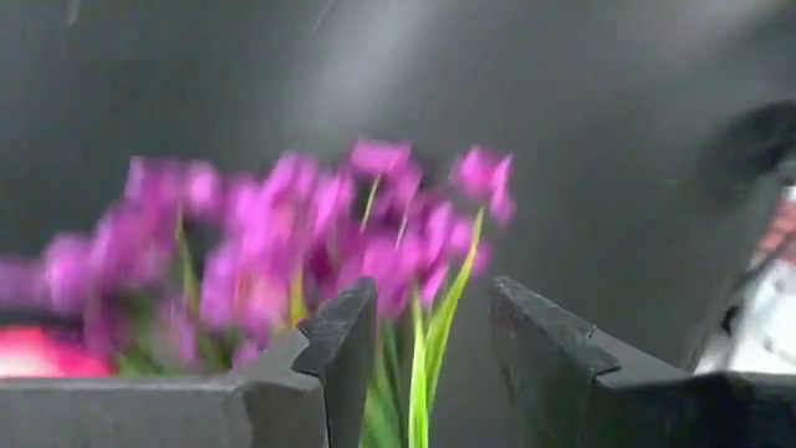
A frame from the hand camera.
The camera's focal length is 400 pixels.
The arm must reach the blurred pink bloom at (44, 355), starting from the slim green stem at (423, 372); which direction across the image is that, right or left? Left.
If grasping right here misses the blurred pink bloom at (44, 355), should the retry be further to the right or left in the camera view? Left.
